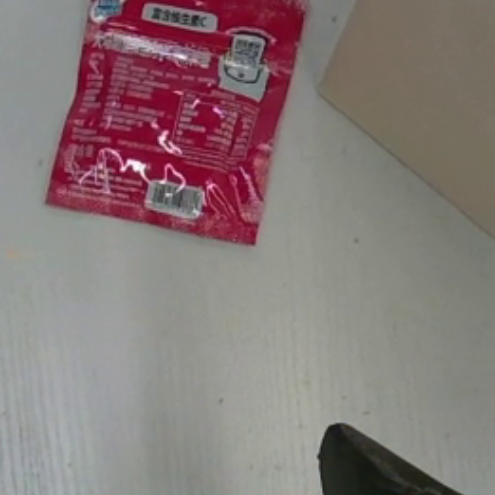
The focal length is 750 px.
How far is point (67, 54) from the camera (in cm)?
31.7
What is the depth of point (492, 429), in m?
0.297
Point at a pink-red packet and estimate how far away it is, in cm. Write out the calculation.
Location: (188, 55)
Edges: (78, 79), (278, 122)
Size in the image = sqrt((278 - 78)^2 + (122 - 79)^2) = 205 px
True size: about 8.6 cm
Depth = focal length * true size / size in the image = 750 * 8.6 / 205 = 31.5 cm
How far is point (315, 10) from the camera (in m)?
0.315
